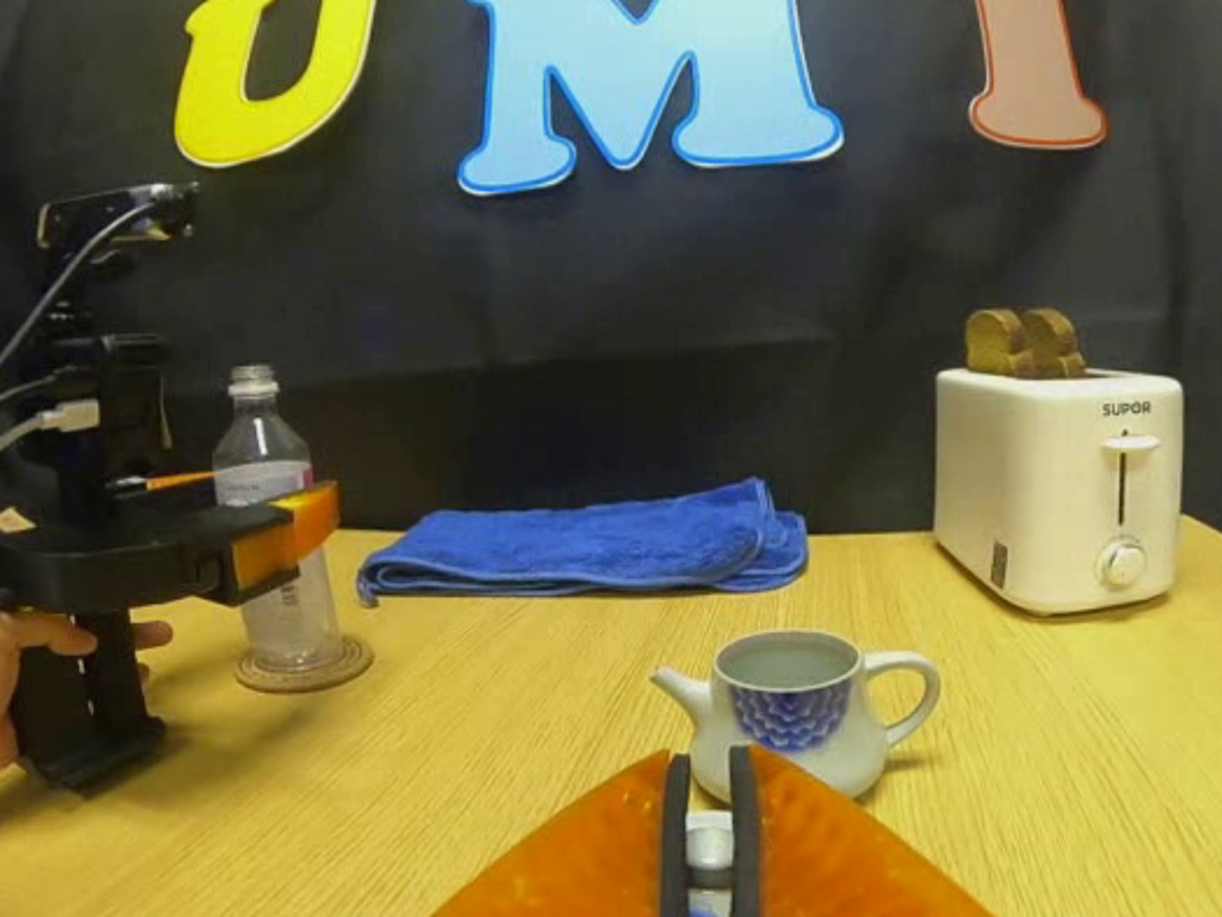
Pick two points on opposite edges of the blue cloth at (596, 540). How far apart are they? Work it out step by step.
Physical size: about 35.1 cm
Edge pixels: (384, 549), (806, 532)
Size in pixels = sqrt((806 - 384)^2 + (549 - 532)^2) = 422 px
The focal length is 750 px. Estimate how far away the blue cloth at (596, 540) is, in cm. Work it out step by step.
Depth = focal length * physical size / size in pixels = 750 * 35.1 / 422 = 62.4 cm
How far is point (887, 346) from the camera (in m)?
0.646
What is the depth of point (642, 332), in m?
0.660
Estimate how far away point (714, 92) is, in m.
0.621
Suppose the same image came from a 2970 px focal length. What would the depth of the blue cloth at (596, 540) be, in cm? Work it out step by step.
Depth = focal length * physical size / size in pixels = 2970 * 35.1 / 422 = 247.0 cm
